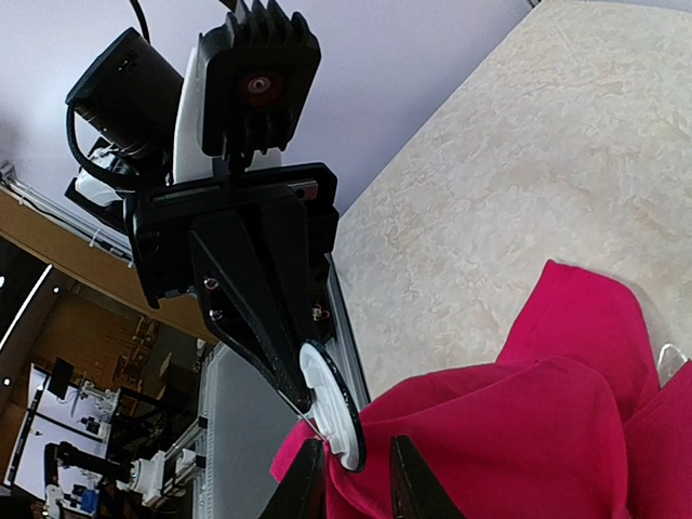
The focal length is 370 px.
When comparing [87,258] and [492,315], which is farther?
[87,258]

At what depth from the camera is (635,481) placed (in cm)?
17.1

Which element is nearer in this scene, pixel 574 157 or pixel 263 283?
pixel 263 283

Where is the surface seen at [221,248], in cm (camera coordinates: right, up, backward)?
(-4.8, 0.4, -13.4)

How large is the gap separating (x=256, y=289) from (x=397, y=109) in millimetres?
667

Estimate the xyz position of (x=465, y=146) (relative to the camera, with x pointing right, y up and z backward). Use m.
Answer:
(0.186, 0.181, -0.550)

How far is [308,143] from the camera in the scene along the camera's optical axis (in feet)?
2.322

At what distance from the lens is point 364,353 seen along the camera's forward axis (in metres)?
0.506

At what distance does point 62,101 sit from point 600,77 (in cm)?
92.3

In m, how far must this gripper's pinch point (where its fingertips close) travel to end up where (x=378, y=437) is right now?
0.029

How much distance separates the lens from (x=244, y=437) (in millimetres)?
635

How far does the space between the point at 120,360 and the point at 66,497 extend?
2.326m

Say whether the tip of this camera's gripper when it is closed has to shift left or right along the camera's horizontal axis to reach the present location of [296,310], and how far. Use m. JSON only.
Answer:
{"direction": "left", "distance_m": 0.020}

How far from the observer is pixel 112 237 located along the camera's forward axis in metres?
0.715

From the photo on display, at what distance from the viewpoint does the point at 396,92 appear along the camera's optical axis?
2.236 ft

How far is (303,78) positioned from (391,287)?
44.2 cm

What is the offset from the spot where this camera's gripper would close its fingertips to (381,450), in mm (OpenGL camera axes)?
(10, -12, -21)

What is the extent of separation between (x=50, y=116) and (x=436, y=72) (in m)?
0.799

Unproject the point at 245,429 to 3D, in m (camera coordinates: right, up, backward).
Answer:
(-0.200, -0.331, -0.648)

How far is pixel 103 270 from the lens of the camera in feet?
4.864

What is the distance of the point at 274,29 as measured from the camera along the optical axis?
0.296ft

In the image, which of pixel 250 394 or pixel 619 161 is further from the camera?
pixel 250 394

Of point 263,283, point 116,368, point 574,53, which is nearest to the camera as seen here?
point 263,283

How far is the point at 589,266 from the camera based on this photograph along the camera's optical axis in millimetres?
304

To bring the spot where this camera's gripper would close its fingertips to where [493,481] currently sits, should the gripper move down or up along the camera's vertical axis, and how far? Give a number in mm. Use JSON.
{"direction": "down", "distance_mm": 38}

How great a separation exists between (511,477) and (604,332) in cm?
20.3

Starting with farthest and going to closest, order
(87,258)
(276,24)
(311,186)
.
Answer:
(87,258), (311,186), (276,24)
